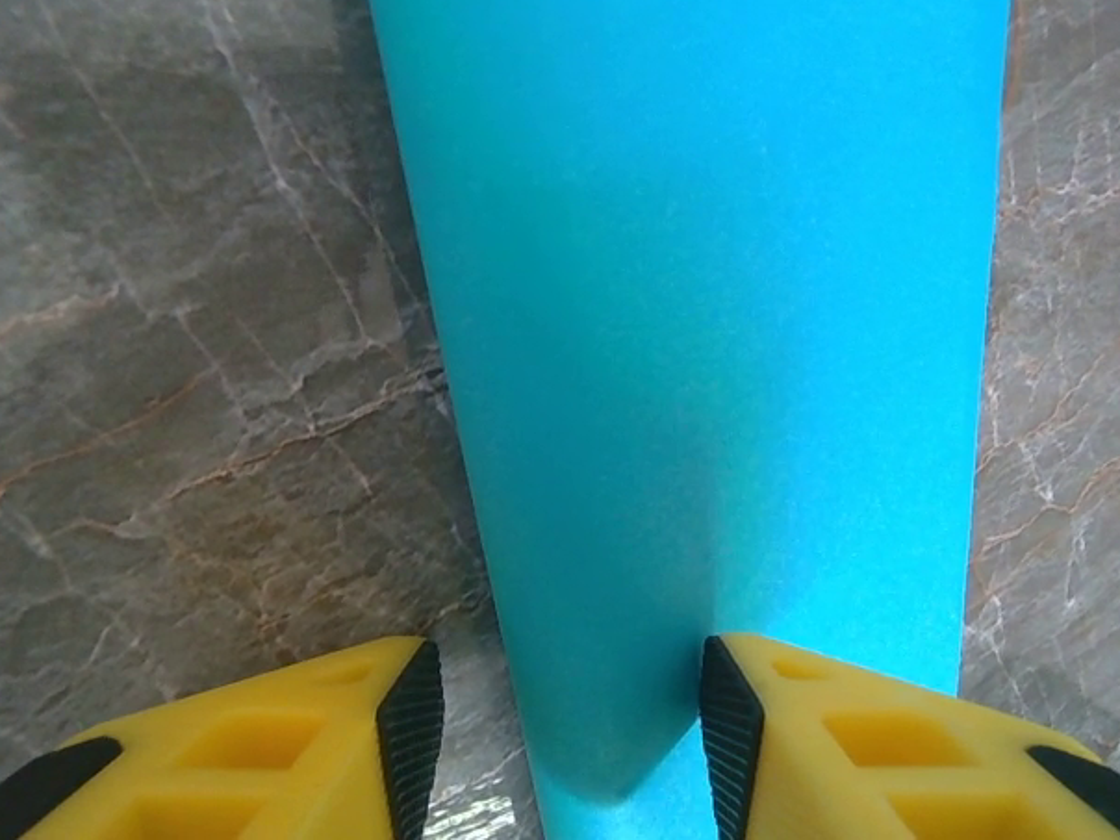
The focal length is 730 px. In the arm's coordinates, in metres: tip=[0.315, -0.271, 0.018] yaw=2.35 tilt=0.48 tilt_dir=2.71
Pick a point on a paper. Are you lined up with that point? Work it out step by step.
Paper: at (718, 284)
Where the gripper would land: (567, 664)
Offset right in the image ≈ 0.020 m
Offset up in the image ≈ 0.048 m
Image right, in the arm's axes = (cos(yaw), sin(yaw)) = (cos(2.35), sin(2.35)) = (-0.703, 0.711)
Image up, in the arm's axes = (-sin(yaw), cos(yaw)) = (-0.711, -0.703)
Move = offset right × image right + offset up × image up = 0.020 × (-0.703, 0.711) + 0.048 × (-0.711, -0.703) = (-0.048, -0.020) m
Target = tip + move = (0.315, -0.271) + (-0.048, -0.020) = (0.267, -0.291) m
Length of the move = √((-0.048)² + (-0.020)²) = 0.052 m
Lined up (within 0.02 m)? 0.052 ≥ 0.02, so no
